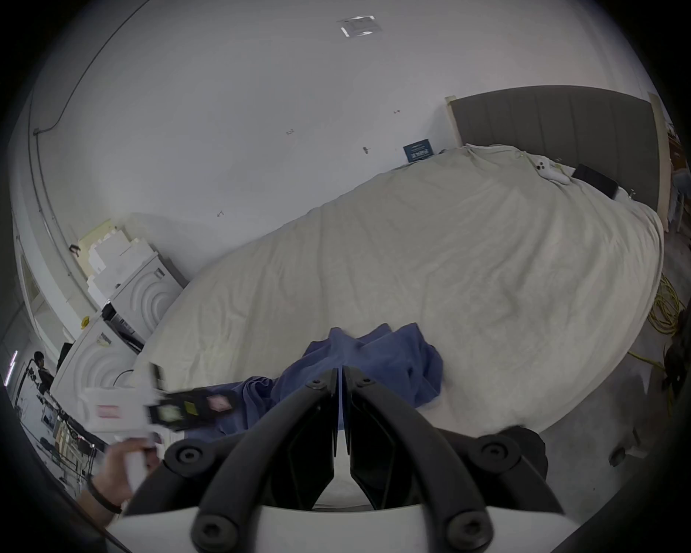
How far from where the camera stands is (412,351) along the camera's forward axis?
0.758 feet

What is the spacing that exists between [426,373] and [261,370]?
291 mm

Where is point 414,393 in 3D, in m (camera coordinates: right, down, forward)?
(0.078, 0.130, 0.204)

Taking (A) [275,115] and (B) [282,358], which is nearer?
(B) [282,358]

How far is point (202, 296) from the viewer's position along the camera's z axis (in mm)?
811

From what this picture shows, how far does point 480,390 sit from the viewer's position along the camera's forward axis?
7.38 inches

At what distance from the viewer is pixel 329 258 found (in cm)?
56.7

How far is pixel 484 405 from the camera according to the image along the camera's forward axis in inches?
6.79

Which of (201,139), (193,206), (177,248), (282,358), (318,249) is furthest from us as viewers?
(177,248)

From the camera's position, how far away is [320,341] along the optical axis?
35.2 centimetres

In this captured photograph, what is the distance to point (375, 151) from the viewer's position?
108.5 cm

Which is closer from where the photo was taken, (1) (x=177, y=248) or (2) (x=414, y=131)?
(2) (x=414, y=131)

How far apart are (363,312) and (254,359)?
240 millimetres

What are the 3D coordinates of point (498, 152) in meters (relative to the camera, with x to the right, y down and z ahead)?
(0.655, -0.529, 0.640)

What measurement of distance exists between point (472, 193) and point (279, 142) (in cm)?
103.0

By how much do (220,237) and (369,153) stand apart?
110.0 cm

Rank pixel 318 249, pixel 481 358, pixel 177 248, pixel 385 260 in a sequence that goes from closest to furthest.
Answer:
1. pixel 481 358
2. pixel 385 260
3. pixel 318 249
4. pixel 177 248

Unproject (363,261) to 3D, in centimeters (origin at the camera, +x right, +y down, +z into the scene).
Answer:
(4.1, -3.5, 48.8)

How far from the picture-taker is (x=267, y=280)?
624 millimetres

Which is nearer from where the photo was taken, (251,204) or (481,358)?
(481,358)

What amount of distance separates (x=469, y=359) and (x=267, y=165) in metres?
1.279

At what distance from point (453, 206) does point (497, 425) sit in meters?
0.519

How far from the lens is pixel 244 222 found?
1.226 m
